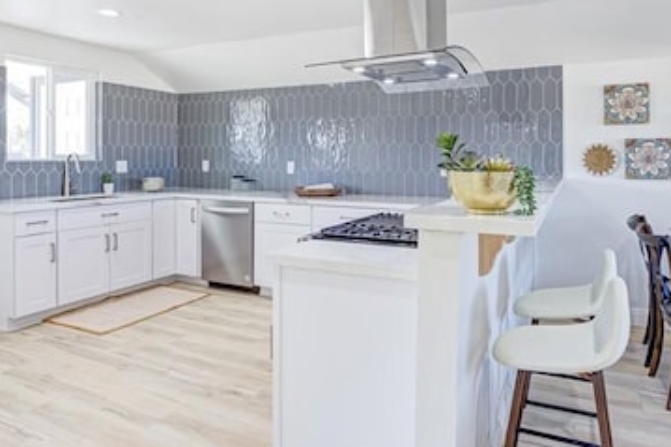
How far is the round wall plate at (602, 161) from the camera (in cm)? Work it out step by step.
Opposite edges: (582, 159), (618, 159)
Real size ~ 27.7 cm
Size in the image = 618 - 582 = 36 px
Focal length ~ 500 px
Depth = focal length * real size / size in the image = 500 * 27.7 / 36 = 384.7 cm
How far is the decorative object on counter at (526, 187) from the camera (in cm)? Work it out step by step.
Opposite edges: (523, 165), (525, 215)
Real size ~ 16.0 cm
Size in the image = sqrt((525 - 523)**2 + (215 - 165)**2) = 50 px
Depth = focal length * real size / size in the image = 500 * 16.0 / 50 = 160.0 cm
